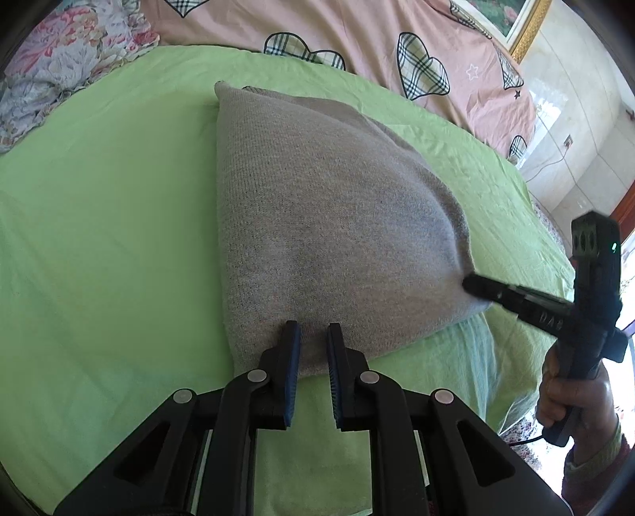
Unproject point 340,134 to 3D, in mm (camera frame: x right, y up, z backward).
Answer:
(22, 104, -172)

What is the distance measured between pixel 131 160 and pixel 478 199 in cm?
53.7

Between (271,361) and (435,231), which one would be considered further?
(435,231)

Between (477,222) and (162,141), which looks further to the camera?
(477,222)

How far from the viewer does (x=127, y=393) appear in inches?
3.17

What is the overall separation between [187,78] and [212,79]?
41mm

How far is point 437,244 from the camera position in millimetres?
182

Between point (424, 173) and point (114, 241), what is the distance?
0.259 m

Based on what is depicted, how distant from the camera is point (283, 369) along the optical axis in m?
0.082

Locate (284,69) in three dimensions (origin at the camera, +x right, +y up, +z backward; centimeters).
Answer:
(-5.6, 39.4, -37.1)

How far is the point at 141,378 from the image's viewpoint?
0.289 feet

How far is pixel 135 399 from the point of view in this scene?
81 millimetres

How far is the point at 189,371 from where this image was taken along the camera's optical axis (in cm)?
10.1

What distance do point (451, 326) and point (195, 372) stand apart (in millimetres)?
197

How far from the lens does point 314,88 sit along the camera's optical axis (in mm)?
361

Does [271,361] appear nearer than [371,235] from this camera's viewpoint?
Yes

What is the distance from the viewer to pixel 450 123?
55.2cm
